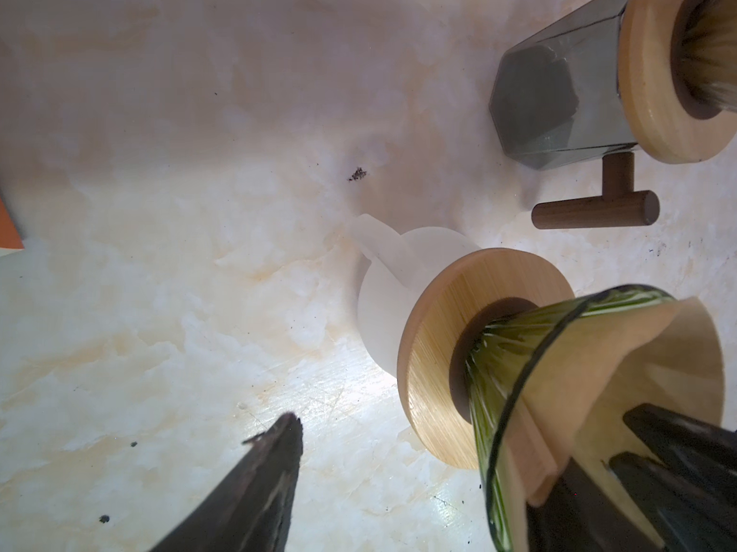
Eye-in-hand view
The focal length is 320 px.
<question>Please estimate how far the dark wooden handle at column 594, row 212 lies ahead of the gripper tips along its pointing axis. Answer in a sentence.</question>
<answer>Ignoring sideways offset, the dark wooden handle at column 594, row 212 is ahead of the fingertips along the approach axis by 5.1 inches.</answer>
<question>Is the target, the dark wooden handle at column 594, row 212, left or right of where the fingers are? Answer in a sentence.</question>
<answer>Measured against the claw, the dark wooden handle at column 594, row 212 lies right.</answer>
